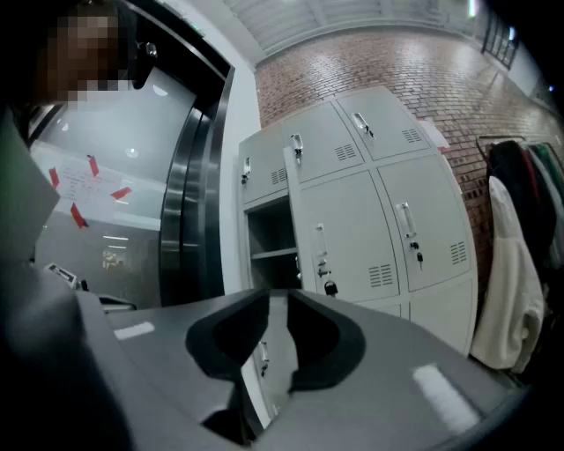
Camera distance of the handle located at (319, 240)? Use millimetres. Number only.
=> 441
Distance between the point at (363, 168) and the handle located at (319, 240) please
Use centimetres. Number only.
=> 29.9
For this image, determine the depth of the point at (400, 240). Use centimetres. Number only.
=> 32.3
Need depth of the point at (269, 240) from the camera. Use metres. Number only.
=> 0.712
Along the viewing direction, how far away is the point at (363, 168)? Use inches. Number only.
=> 16.1
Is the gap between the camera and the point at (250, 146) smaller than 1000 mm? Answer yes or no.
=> Yes.
